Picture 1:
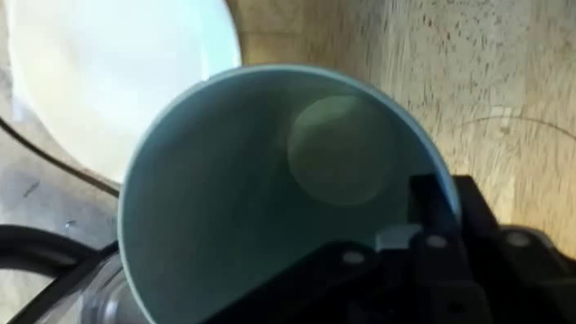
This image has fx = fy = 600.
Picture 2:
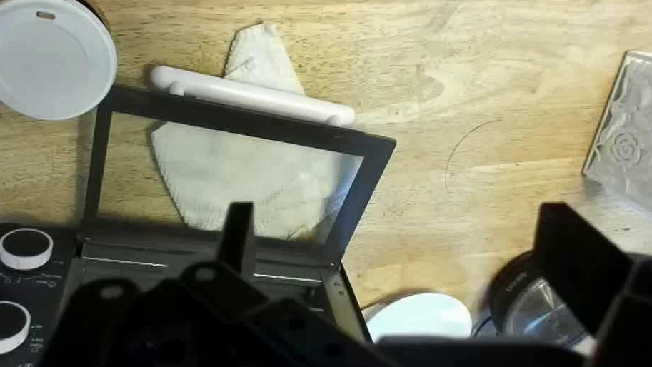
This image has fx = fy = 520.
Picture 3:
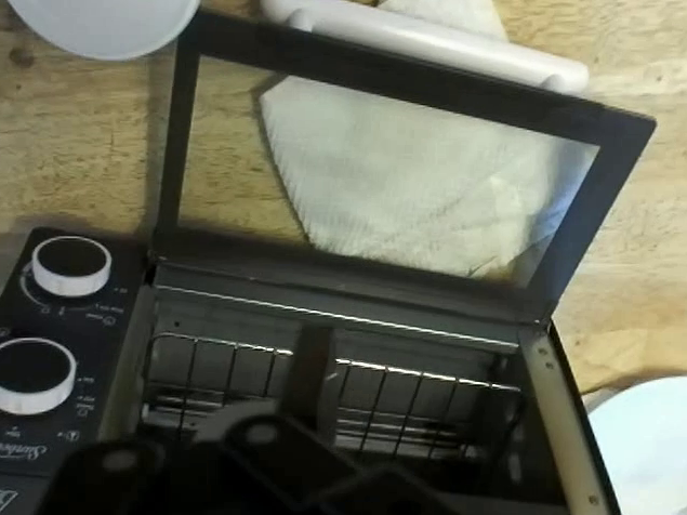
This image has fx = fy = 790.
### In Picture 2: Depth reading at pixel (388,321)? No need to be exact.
~0.70 m

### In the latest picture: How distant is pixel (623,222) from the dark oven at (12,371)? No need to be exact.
~0.41 m

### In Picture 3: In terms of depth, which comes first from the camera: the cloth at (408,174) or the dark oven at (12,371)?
The dark oven

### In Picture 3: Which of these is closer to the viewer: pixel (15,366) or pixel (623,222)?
Pixel (15,366)

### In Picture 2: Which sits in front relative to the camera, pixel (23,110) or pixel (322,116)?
Pixel (23,110)

